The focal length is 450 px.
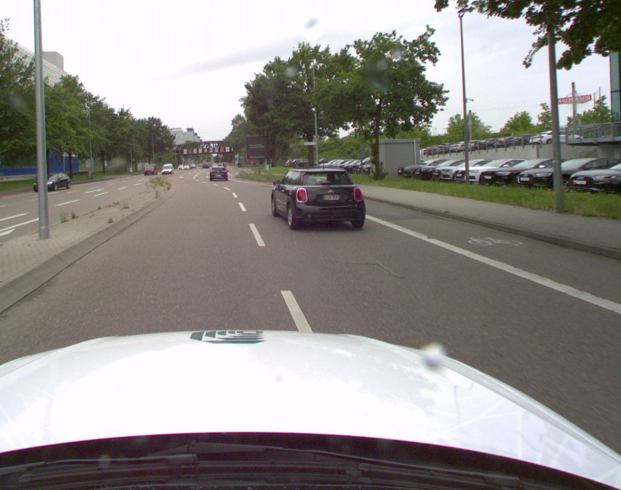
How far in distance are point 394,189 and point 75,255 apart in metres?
16.6

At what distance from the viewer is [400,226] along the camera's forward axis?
1095cm

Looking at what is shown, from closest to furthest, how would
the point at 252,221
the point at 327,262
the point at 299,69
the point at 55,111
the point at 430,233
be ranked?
1. the point at 327,262
2. the point at 430,233
3. the point at 252,221
4. the point at 299,69
5. the point at 55,111

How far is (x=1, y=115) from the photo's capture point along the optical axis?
3497 centimetres

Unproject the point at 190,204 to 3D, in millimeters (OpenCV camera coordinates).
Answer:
(-4538, -1446, 16162)

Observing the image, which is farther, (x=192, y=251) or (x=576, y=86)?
(x=576, y=86)

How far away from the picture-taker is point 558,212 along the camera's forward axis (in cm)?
1212

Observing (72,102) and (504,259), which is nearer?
(504,259)

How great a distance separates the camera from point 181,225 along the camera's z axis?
1063 centimetres

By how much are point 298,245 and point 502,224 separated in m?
4.93

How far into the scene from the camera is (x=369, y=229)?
1019 centimetres

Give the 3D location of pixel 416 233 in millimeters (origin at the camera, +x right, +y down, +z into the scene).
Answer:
(2048, -287, 9852)

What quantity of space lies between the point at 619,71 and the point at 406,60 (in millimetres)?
34775

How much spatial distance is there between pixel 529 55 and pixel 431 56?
1258cm

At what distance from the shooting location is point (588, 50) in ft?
42.7

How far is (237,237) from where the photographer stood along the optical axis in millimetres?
9022

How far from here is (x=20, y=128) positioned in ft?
127

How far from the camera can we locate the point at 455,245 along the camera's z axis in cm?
872

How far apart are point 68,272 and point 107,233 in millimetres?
3012

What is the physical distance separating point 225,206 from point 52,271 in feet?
32.1

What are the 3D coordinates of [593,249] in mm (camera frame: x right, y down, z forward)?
(4436, -42, 8475)

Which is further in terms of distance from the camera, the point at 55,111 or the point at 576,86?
the point at 576,86

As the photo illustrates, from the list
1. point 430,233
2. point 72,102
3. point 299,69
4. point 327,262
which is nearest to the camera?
point 327,262
